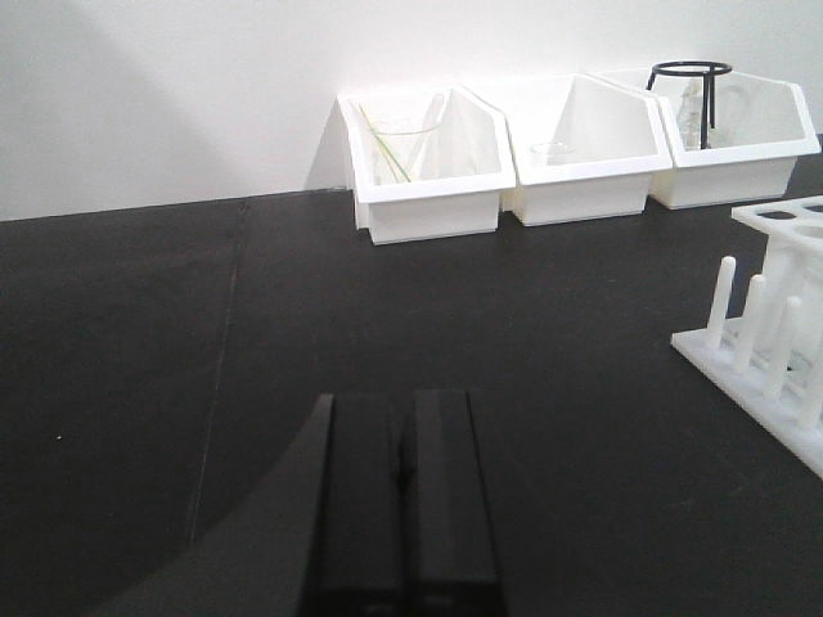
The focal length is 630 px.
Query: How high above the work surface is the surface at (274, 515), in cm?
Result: Approx. 19.5 centimeters.
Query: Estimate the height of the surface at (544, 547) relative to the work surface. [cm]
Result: Approx. 19.3 centimeters.
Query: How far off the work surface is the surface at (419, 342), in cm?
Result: Approx. 0.0 centimeters.
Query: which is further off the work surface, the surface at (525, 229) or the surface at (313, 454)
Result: The surface at (313, 454).
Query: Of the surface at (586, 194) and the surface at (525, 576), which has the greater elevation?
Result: The surface at (525, 576).
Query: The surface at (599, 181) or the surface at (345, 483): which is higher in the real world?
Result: The surface at (345, 483).
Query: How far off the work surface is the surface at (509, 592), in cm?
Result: Approx. 19.6 centimeters.
